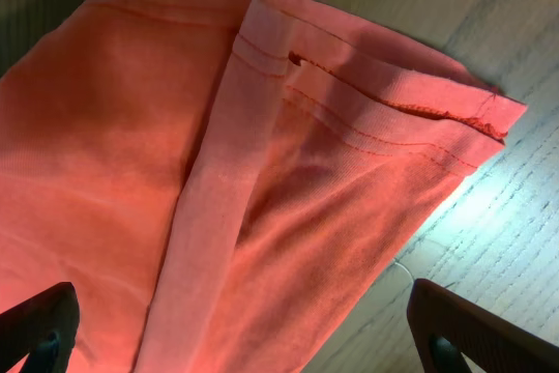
the red fabric near (198, 175) in-plane end effector correction (mm; use signs: + is right and up): (-20, 11)
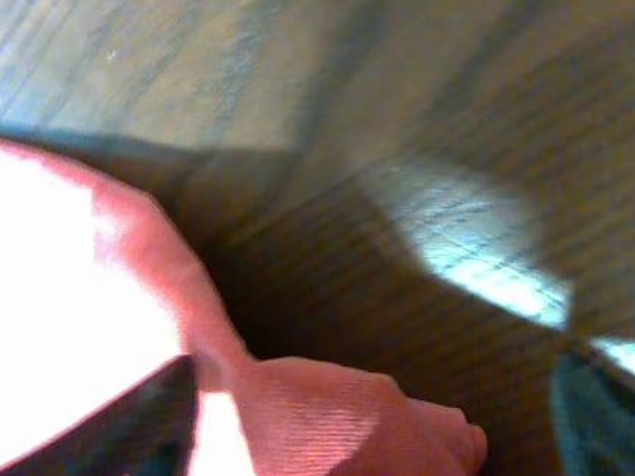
the red fabric near (53, 265) in-plane end effector correction (mm; count right and up as positive): (-93, 1)
